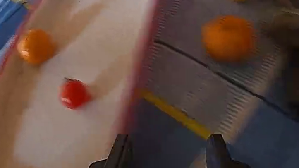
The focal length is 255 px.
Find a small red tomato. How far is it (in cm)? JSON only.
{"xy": [73, 94], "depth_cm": 20.9}
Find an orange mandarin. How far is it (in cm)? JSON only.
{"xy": [36, 46], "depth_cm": 26.0}
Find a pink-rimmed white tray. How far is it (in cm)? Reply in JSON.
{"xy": [149, 28], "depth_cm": 22.1}
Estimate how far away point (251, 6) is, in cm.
23.5
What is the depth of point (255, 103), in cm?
18.6
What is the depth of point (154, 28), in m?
0.237
